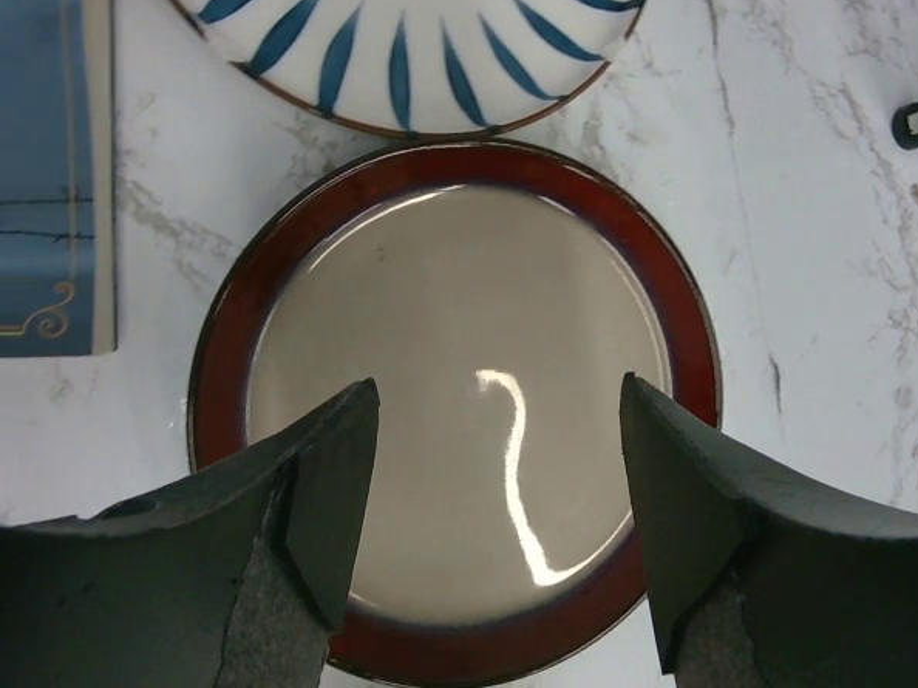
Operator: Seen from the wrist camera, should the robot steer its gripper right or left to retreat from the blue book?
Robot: Right.
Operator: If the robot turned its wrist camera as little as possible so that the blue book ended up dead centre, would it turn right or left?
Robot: Left.
